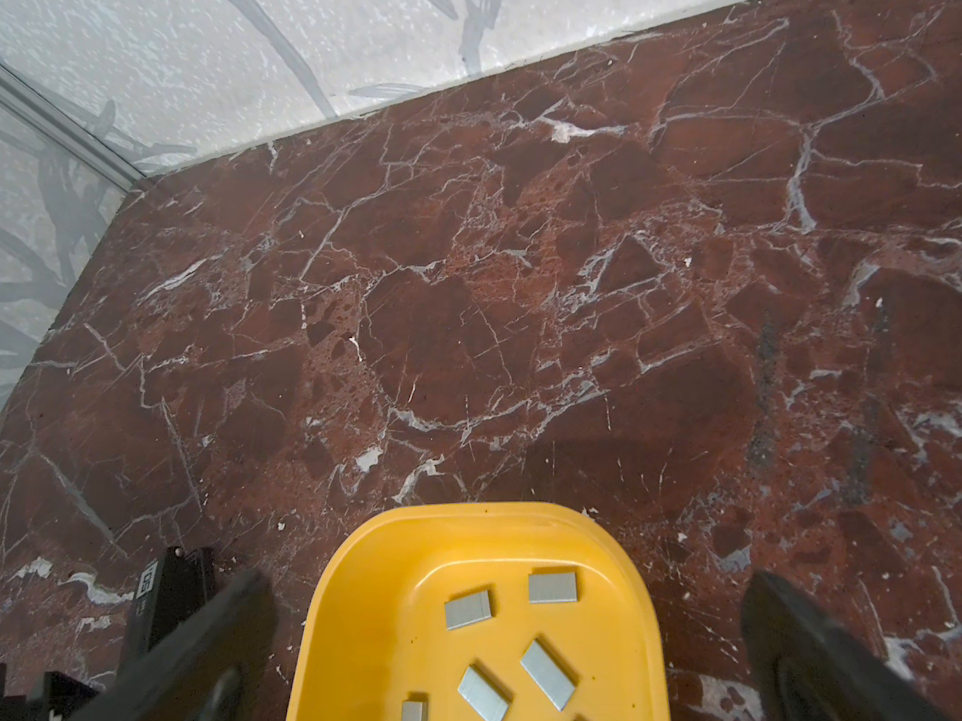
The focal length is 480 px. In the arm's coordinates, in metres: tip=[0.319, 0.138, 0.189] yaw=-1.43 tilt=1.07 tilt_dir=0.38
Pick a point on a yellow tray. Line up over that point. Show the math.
Yellow tray: at (382, 653)
Where the gripper would land: (639, 618)
Error right in the picture ≈ -0.136 m
Error up in the picture ≈ -0.013 m
Picture right, in the arm's axes = (cos(yaw), sin(yaw)) = (cos(-1.43), sin(-1.43)) = (0.140, -0.990)
Picture up, in the arm's axes = (-sin(yaw), cos(yaw)) = (0.990, 0.140)
Move = error right × picture right + error up × picture up = -0.136 × (0.140, -0.990) + (-0.013) × (0.990, 0.140) = (-0.032, 0.133) m
Target = tip + move = (0.319, 0.138) + (-0.032, 0.133) = (0.287, 0.271) m
Distance to move = √((-0.032)² + 0.133²) = 0.137 m
Lined up before the move (within 0.02 m)? 0.137 ≥ 0.02, so no
